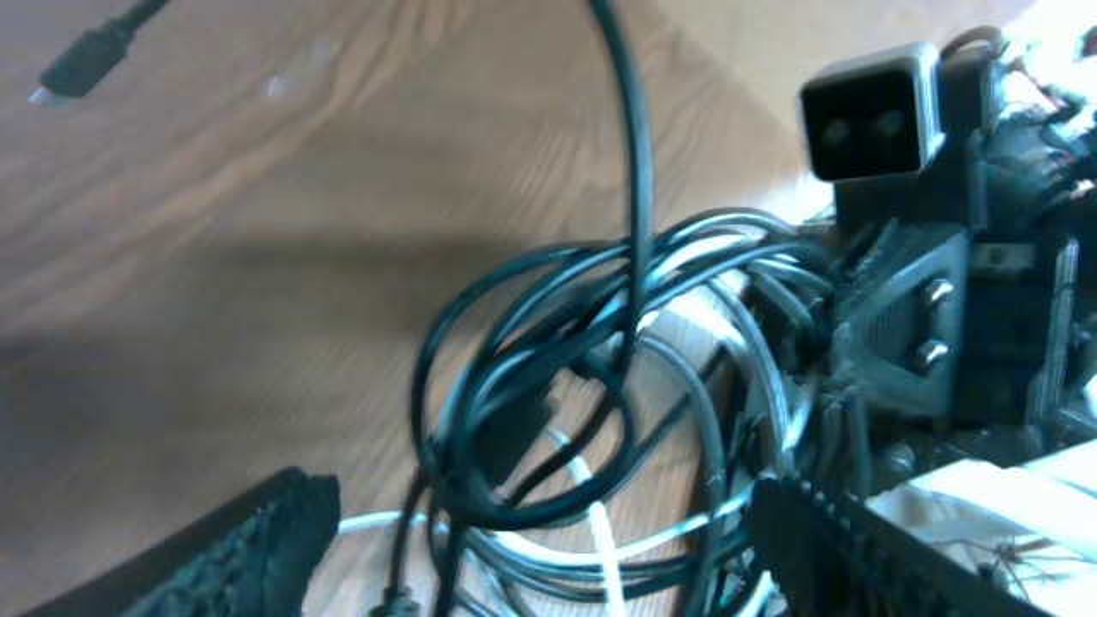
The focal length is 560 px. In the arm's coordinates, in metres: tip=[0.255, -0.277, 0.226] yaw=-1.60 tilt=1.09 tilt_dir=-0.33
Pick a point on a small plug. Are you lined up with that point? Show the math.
Small plug: at (93, 53)
Going straight down, the gripper lands at: (310, 598)
Error right in the picture ≈ -0.187 m
Error up in the picture ≈ 0.278 m
Picture right, in the arm's axes = (cos(yaw), sin(yaw)) = (cos(-1.60), sin(-1.60)) = (-0.029, -1.000)
Picture up, in the arm's axes = (-sin(yaw), cos(yaw)) = (1.000, -0.029)
Move = error right * picture right + error up * picture up = -0.187 * (-0.029, -1.000) + 0.278 * (1.000, -0.029) = (0.283, 0.179) m
New position = tip + move = (0.255, -0.277) + (0.283, 0.179) = (0.538, -0.098) m
Distance to move = sqrt(0.283^2 + 0.179^2) = 0.335 m
Lined up (within 0.02 m)? 0.335 >= 0.02, so no
